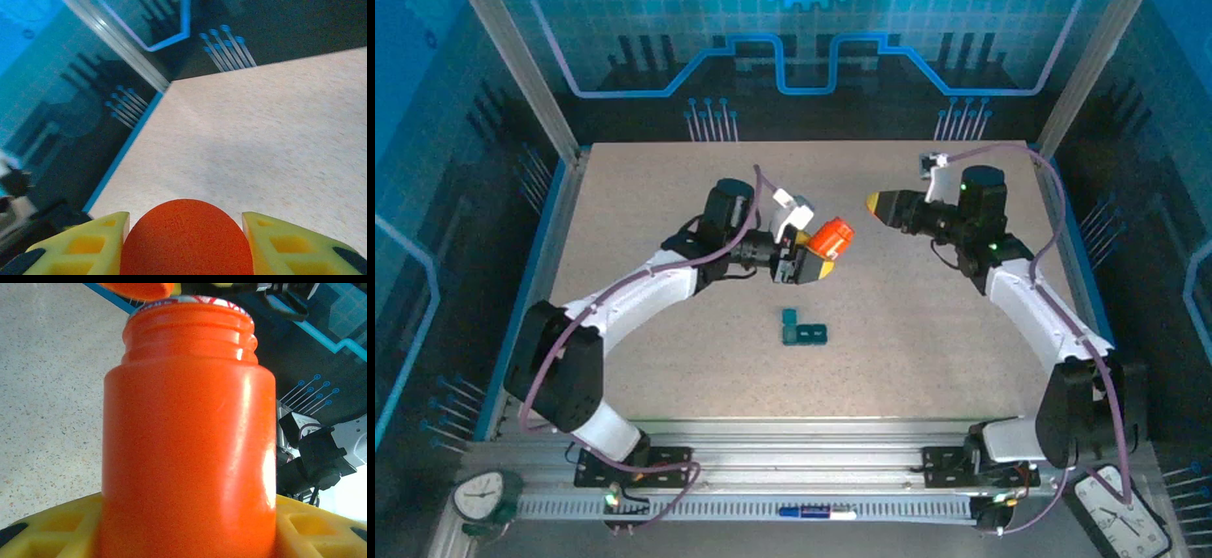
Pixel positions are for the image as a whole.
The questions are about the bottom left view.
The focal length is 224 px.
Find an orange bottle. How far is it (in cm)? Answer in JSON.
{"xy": [189, 444], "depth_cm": 5.1}
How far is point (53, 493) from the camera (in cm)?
26.5
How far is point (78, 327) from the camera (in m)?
0.455
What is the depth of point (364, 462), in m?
0.349
